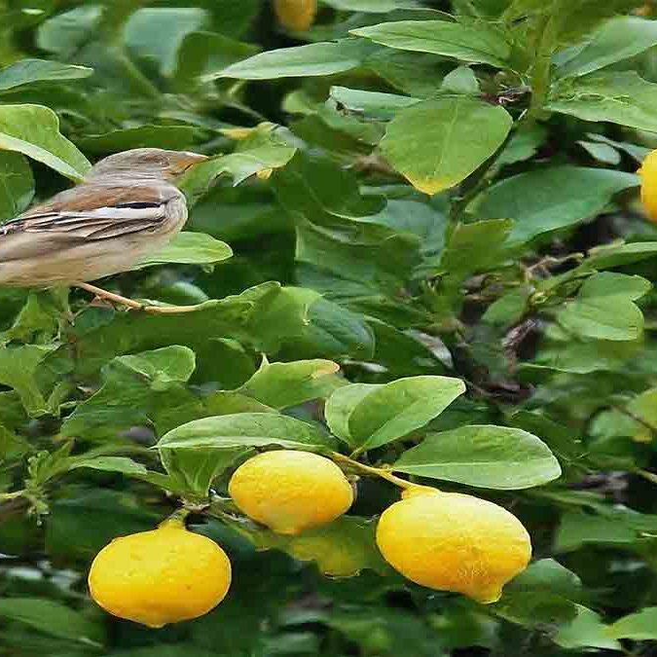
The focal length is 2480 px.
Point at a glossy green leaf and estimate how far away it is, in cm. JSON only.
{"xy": [483, 458], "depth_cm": 101.2}
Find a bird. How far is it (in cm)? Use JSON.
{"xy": [71, 234], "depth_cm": 110.6}
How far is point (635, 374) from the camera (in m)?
1.33
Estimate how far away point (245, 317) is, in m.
1.08
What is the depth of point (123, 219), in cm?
112.5
